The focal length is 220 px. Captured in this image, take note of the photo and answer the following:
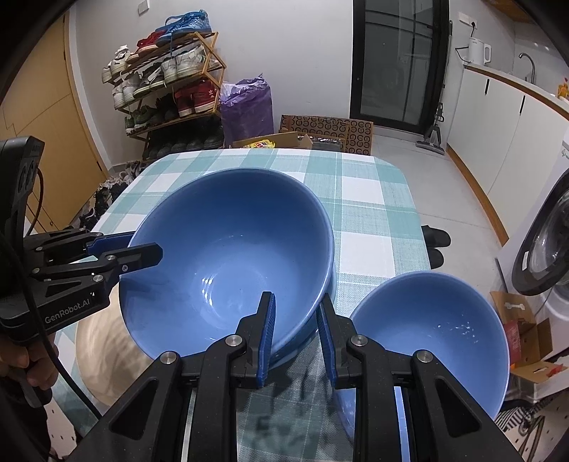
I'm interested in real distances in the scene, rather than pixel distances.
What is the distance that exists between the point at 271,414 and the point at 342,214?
0.296 metres

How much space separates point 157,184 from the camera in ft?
1.457

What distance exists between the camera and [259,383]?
0.063 m

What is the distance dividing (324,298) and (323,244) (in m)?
0.041

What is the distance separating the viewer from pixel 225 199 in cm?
19.8

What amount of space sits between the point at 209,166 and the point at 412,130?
5.842ft

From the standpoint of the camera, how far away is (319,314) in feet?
0.348

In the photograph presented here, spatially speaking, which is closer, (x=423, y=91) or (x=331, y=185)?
(x=331, y=185)

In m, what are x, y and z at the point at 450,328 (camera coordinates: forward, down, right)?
(0.170, 0.085, 0.161)

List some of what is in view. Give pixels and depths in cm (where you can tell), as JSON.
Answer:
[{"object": "beige plate", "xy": [107, 355]}, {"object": "smaller bowl", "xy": [430, 338], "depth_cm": 18.4}, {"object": "glossy large blue bowl", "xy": [228, 256], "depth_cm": 21.1}]

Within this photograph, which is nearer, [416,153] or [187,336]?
[187,336]

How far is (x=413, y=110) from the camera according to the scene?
1.355 meters

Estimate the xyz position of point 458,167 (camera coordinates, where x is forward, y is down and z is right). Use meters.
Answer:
(1.286, -0.621, 1.305)

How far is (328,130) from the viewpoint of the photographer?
40.07 inches

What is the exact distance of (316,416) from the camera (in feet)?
0.546

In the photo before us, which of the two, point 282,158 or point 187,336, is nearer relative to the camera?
point 187,336

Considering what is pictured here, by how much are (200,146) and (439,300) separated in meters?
1.187

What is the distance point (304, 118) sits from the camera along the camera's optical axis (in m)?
1.010
